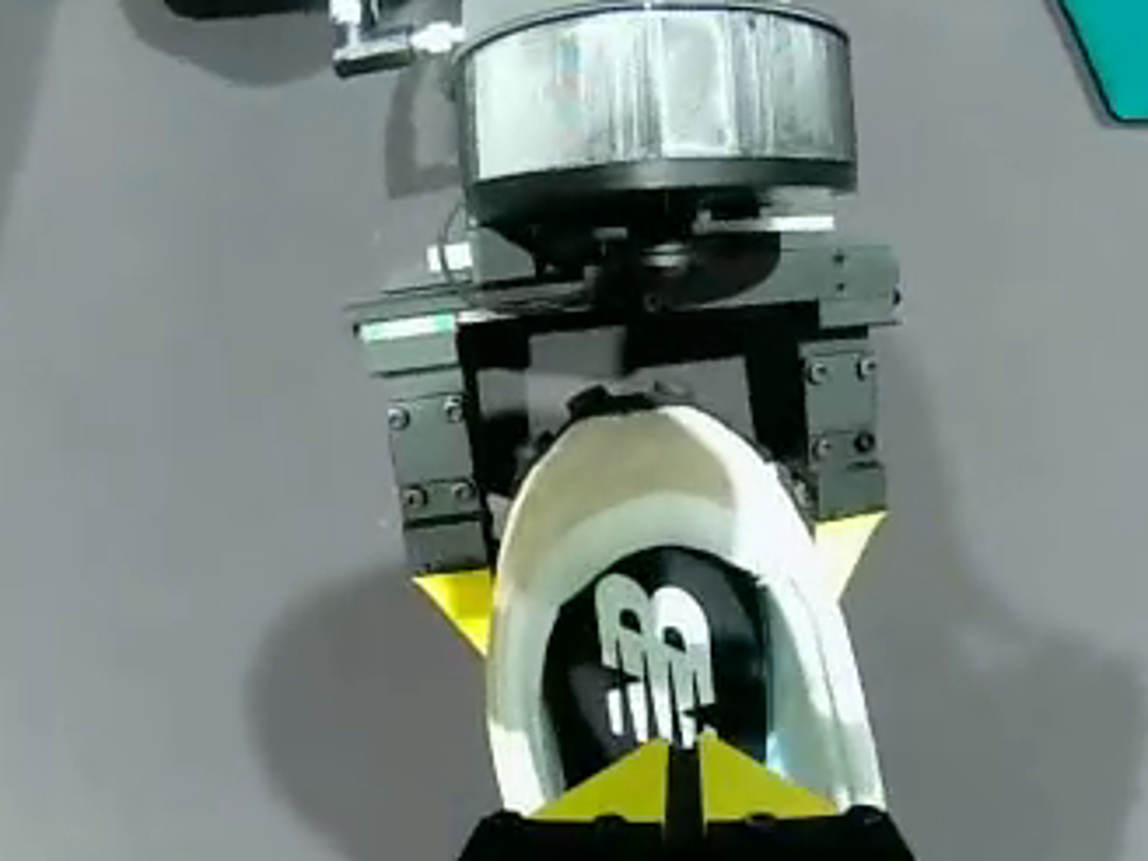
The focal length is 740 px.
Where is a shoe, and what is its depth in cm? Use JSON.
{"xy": [663, 593], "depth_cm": 18.9}
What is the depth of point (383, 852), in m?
0.222
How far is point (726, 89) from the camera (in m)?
0.091
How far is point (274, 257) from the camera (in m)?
0.222
